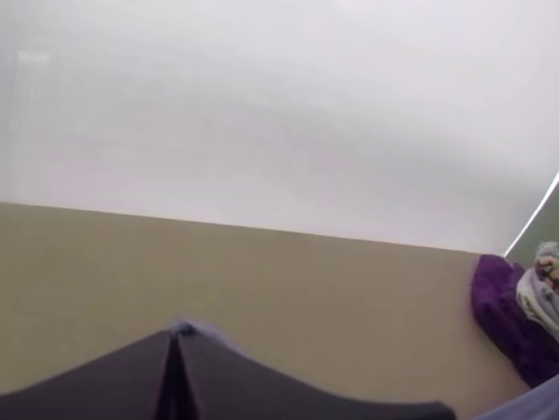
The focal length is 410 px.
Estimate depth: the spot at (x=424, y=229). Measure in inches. ~33.8 inches.
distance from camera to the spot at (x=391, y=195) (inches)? ~29.3 inches.
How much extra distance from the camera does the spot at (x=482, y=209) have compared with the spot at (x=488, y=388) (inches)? ~17.9 inches.
